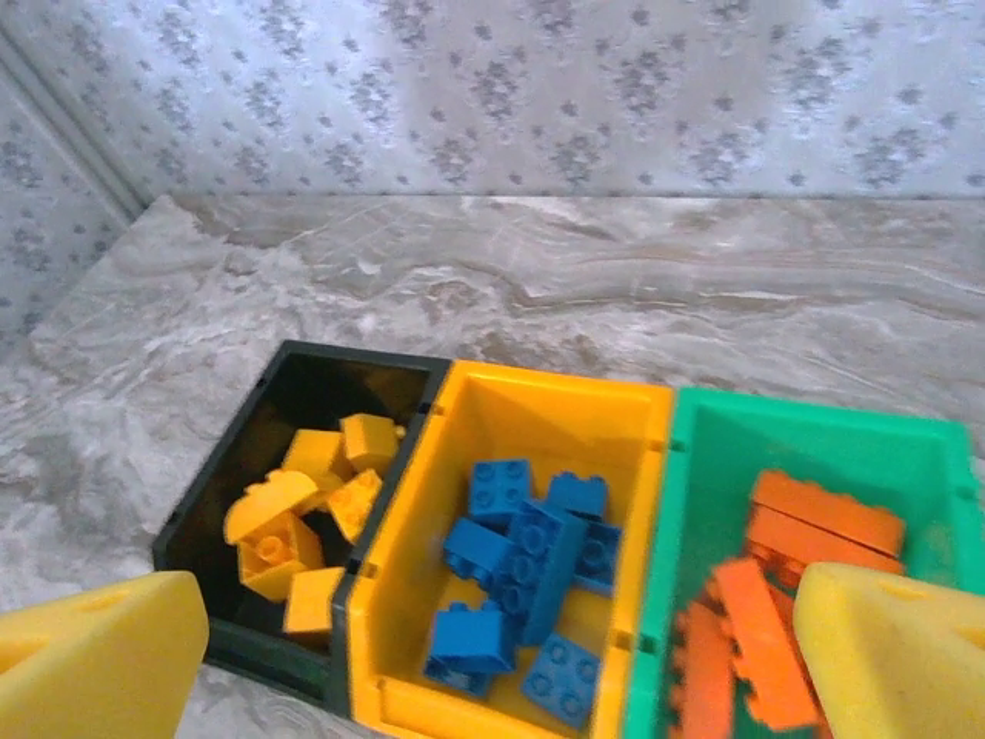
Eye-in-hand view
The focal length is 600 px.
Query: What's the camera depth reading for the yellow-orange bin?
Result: It's roughly 0.327 meters from the lens.
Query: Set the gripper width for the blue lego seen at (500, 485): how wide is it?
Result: Roughly 0.033 meters.
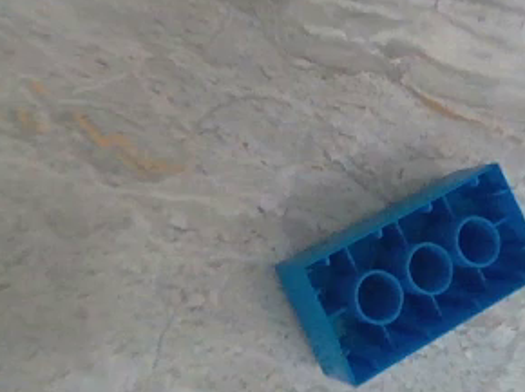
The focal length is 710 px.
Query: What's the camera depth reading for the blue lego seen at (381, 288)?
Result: It's roughly 0.181 meters from the lens.
